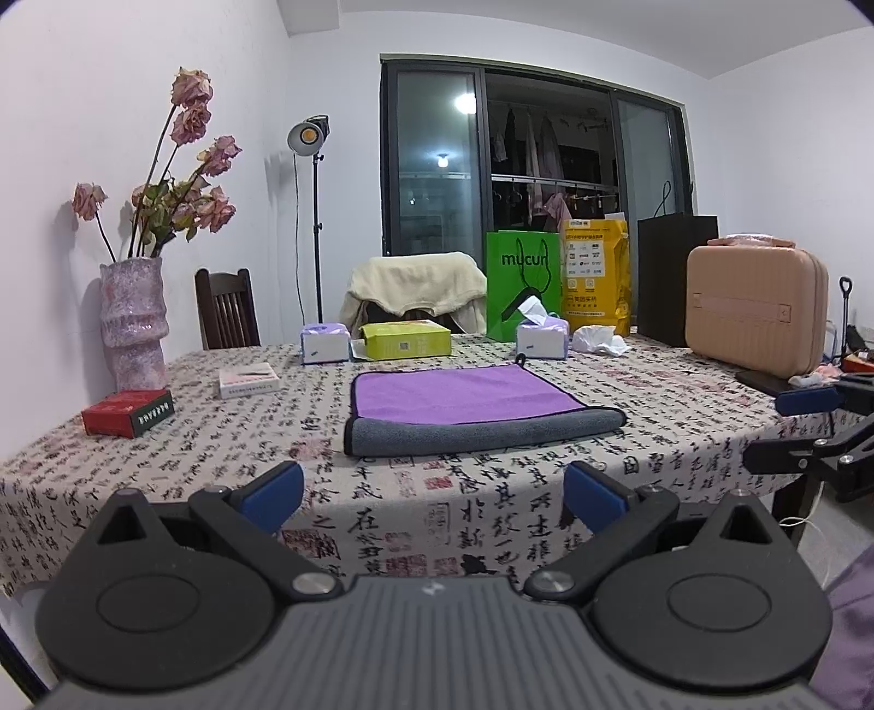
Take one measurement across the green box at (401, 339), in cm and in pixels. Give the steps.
Real span ≈ 17.8 cm
Opposite edges: (364, 342), (450, 337)
Span in pixels = √((450 - 364)² + (342 - 337)²) = 86 px
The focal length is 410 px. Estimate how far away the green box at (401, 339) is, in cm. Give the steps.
Distance = focal length × real span / span in pixels = 410 × 17.8 / 86 = 84.9 cm
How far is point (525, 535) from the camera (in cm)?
34.4
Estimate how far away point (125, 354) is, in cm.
57.2
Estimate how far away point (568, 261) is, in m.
1.007
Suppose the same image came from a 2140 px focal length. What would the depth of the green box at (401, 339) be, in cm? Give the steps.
Distance = focal length × real span / span in pixels = 2140 × 17.8 / 86 = 442.9 cm
